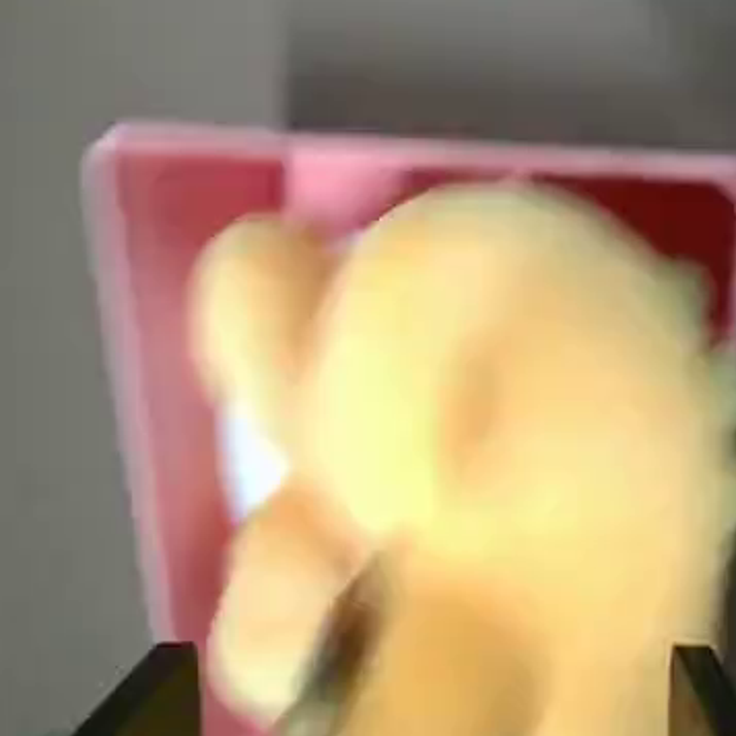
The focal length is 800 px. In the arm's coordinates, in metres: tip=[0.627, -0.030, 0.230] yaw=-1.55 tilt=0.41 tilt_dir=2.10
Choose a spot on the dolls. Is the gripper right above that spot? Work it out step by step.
Dolls: at (499, 427)
Spot straight below the gripper: (528, 533)
Gap right in the image ≈ -0.012 m
Gap up in the image ≈ 0.023 m
Image right, in the arm's axes = (cos(yaw), sin(yaw)) = (cos(-1.55), sin(-1.55)) = (0.021, -1.000)
Image up, in the arm's axes = (-sin(yaw), cos(yaw)) = (1.000, 0.021)
Move = gap right × image right + gap up × image up = -0.012 × (0.021, -1.000) + 0.023 × (1.000, 0.021) = (0.023, 0.012) m
Target = tip + move = (0.627, -0.030) + (0.023, 0.012) = (0.650, -0.018) m
Length of the move = √(0.023² + 0.012²) = 0.026 m
Lined up (within 0.02 m)? 0.026 ≥ 0.02, so no
